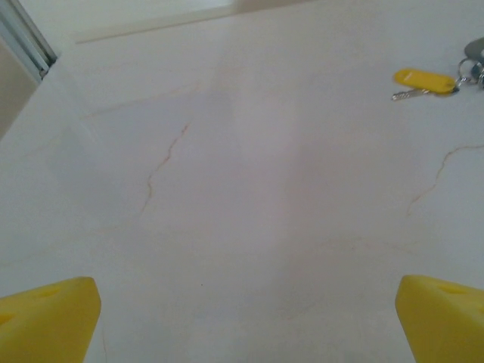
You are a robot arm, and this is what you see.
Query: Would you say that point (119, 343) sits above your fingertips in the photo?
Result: no
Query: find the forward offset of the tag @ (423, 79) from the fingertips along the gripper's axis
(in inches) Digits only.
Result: 8.0
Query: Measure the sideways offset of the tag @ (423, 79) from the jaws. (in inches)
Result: 6.1 right
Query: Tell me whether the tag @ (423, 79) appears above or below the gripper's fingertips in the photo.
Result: above
